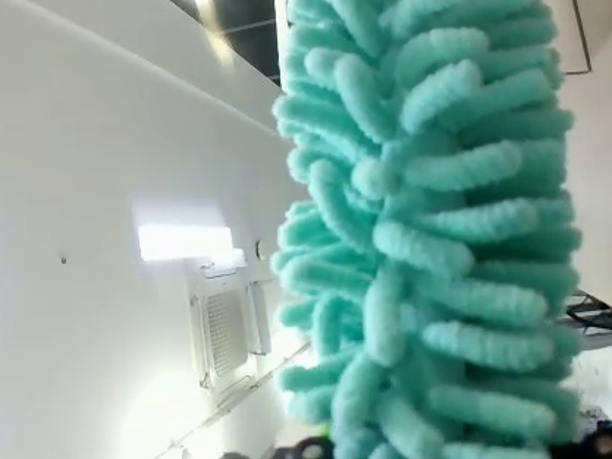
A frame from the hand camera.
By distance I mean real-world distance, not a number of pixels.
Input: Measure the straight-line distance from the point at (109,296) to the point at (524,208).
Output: 2.37 m
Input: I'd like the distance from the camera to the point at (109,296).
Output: 2.25 m
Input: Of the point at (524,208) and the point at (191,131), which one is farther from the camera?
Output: the point at (191,131)
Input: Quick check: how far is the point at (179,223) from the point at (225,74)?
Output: 1.21 m
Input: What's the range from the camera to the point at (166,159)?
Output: 2.86 m
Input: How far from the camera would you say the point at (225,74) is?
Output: 3.55 m
